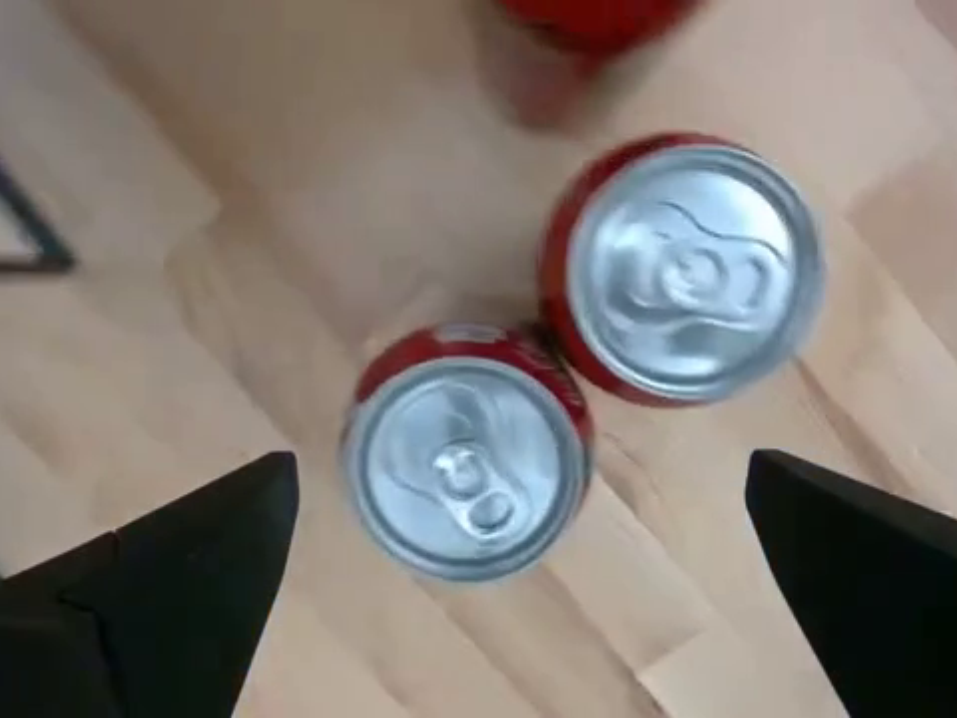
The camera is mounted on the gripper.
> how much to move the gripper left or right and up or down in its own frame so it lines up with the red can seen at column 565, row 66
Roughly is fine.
right by 3 centimetres and up by 7 centimetres
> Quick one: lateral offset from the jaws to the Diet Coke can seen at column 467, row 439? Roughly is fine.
left by 1 centimetre
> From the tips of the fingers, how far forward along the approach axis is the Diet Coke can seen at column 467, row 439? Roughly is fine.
3 centimetres
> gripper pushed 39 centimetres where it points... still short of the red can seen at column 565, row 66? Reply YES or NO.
NO
